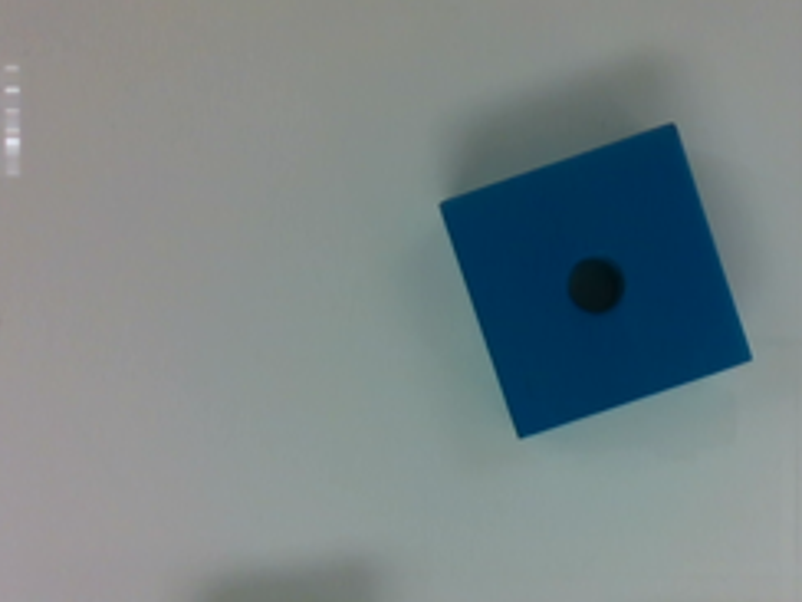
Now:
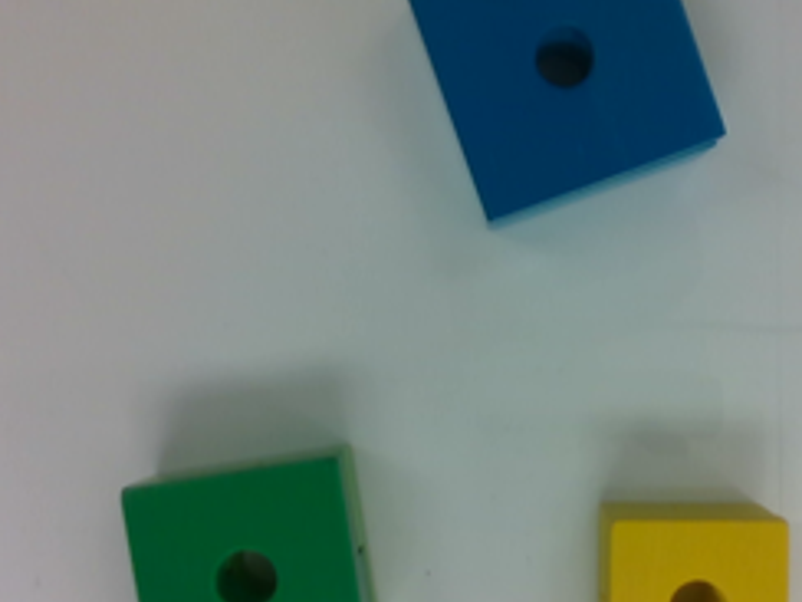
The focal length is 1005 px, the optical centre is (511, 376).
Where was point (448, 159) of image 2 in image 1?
[479, 360]
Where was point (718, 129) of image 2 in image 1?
[744, 355]
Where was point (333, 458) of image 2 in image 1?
out of view
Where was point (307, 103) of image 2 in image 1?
[344, 305]
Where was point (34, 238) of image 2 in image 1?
[75, 431]
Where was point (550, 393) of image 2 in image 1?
[574, 587]
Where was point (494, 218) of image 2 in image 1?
[525, 436]
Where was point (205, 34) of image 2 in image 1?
[247, 238]
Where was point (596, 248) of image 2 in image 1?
[621, 448]
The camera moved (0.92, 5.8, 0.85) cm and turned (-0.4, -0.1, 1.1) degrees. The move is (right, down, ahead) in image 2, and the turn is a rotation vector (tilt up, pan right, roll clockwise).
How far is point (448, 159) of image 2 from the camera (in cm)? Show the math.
Same point in image 1: (479, 360)
Lens distortion: small
Corrected for the turn = (479, 360) rotated by (0.4, 0.1, -1.1) degrees = (480, 354)
Parallax in y = 354 - 159 = 195 px
Pixels from centre = 354 - 376 = -22 px
Depth = (focal length * move down - pixels from centre * move ahead) / parallax = (1005 * 5.8 - (-22) * 0.85) / 195 = (5829 - (-18.7)) / 195 = 5847.7 / 195 = 30.0 cm
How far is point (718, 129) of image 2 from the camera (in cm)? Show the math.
Same point in image 1: (744, 355)
Lens distortion: small
Corrected for the turn = (744, 355) rotated by (0.4, 0.1, -1.1) degrees = (745, 343)
Parallax in y = 343 - 129 = 214 px
Pixels from centre = 343 - 376 = -33 px
Depth = (focal length * move down - pixels from centre * move ahead) / parallax = (1005 * 5.8 - (-33) * 0.85) / 214 = (5829 - (-28.05)) / 214 = 5857.05 / 214 = 27.4 cm
